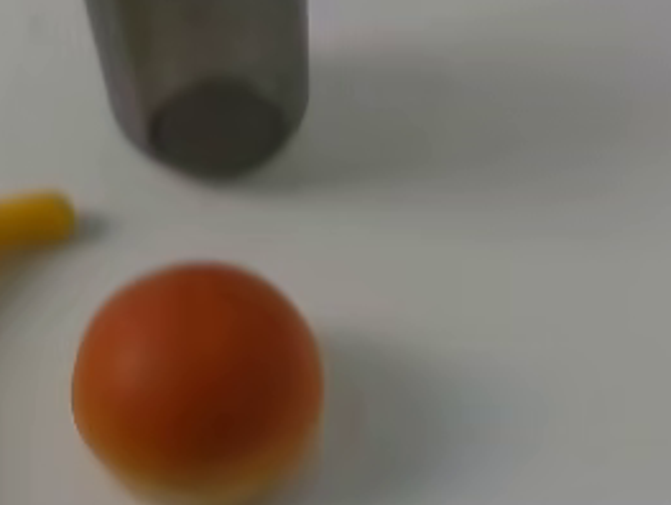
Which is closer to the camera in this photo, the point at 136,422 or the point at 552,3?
the point at 136,422

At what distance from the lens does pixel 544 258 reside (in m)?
0.475

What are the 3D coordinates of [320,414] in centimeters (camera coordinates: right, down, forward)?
(-0.4, 4.3, 40.8)

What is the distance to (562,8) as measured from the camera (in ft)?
1.787

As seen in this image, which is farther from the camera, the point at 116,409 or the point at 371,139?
the point at 371,139

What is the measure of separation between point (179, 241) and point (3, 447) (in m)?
0.087

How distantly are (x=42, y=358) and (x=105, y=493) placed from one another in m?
0.050

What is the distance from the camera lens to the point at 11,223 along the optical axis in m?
0.468

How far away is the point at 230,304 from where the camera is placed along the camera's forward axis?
0.385 metres

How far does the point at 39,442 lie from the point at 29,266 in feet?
0.204

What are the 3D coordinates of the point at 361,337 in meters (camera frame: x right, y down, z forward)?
(0.007, 0.025, 0.457)

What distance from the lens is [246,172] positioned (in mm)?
495

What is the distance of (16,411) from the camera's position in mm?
439

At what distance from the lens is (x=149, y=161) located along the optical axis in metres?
0.500

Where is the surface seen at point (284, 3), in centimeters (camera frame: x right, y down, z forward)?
(-1.5, -7.3, 45.1)

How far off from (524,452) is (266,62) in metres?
0.137

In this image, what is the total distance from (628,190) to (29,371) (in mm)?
194

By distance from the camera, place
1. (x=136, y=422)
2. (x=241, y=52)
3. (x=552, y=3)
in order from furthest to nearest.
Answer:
(x=552, y=3) > (x=241, y=52) > (x=136, y=422)

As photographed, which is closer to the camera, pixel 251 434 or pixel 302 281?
pixel 251 434

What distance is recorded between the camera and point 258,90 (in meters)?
0.471

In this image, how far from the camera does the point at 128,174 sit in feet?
1.629

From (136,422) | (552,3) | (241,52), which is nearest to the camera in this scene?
(136,422)
